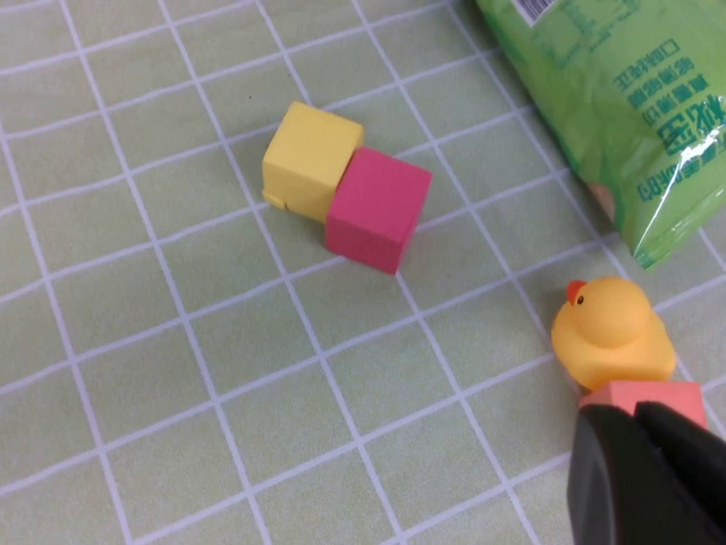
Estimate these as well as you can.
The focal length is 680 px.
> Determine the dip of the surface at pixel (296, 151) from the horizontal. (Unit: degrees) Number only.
2
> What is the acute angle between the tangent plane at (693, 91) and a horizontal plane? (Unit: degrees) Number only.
23
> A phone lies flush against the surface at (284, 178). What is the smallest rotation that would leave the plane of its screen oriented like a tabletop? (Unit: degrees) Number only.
90
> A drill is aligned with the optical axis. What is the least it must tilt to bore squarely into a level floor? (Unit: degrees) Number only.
25
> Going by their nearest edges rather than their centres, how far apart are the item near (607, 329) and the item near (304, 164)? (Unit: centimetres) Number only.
10.9
